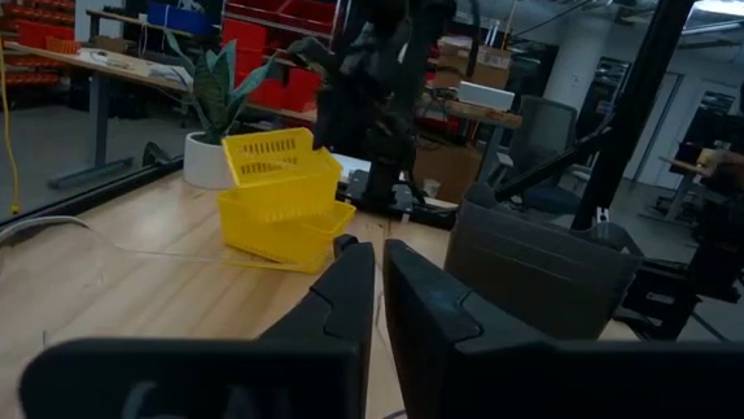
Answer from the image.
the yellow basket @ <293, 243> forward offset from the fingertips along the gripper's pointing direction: 34.5 cm.
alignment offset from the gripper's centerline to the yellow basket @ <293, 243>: Left by 7.4 cm, down by 17.2 cm.
